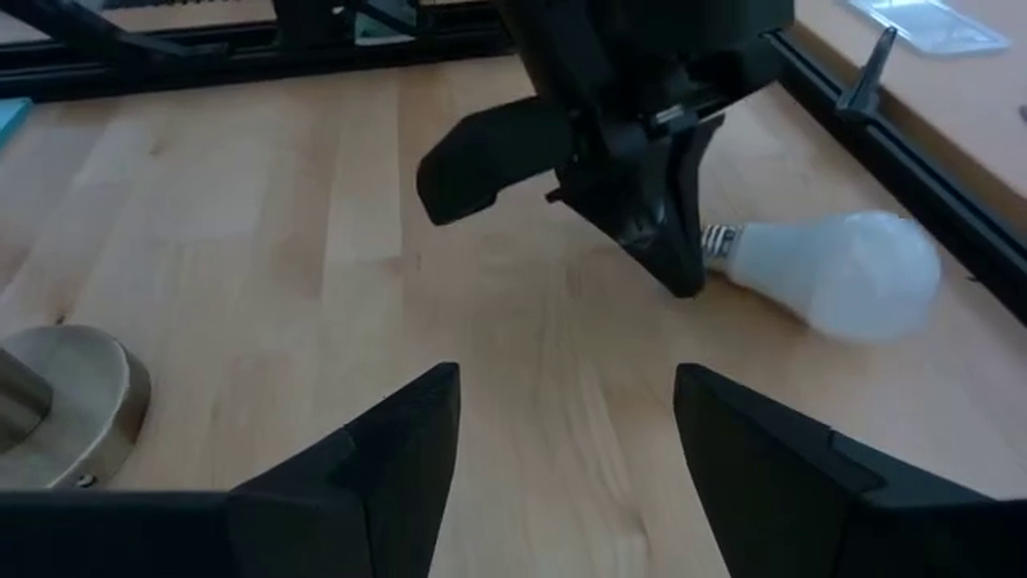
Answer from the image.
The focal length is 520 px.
1. Before the grasp: does the bulb fit within a 2 centimetres grip aperture? (Y/N)
N
